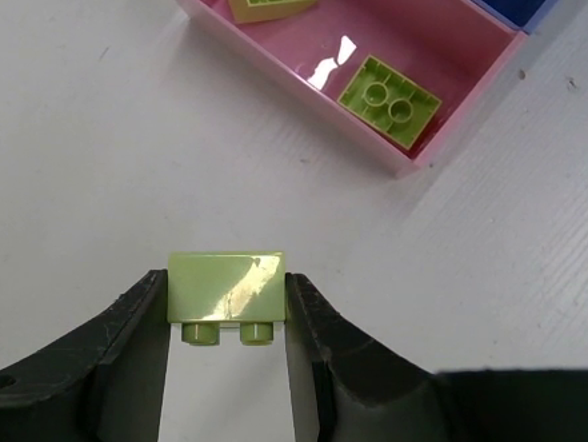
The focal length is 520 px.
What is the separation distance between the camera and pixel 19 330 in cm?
33.4

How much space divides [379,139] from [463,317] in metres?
0.129

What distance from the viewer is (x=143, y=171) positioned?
1.071ft

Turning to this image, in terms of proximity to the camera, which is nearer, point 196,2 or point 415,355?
point 196,2

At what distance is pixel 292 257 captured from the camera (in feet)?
1.048

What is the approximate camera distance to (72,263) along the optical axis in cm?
33.1

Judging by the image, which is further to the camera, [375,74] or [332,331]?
[375,74]

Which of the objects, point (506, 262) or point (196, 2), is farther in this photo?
point (506, 262)

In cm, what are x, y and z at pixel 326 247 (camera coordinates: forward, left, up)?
(31.8, -1.9, -1.6)

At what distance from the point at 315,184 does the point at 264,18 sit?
0.102m

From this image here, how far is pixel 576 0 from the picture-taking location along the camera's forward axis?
1.003ft

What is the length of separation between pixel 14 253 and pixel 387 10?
0.280m

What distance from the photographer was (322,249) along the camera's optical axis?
0.318 meters

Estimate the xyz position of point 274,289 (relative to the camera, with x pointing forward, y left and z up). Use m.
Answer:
(0.140, 0.006, -0.018)

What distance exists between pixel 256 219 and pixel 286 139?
5.2 cm

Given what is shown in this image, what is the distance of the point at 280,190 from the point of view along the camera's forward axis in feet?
1.049

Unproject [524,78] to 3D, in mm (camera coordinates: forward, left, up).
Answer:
(308, -130, 81)

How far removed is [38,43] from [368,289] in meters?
0.267

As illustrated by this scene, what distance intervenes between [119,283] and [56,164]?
89 mm

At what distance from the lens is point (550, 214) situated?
30.8 cm

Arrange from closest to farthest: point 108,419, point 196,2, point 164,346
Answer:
point 108,419, point 164,346, point 196,2

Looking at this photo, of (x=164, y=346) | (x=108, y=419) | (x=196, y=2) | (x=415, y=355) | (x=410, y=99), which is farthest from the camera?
(x=415, y=355)

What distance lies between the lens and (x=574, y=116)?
306mm
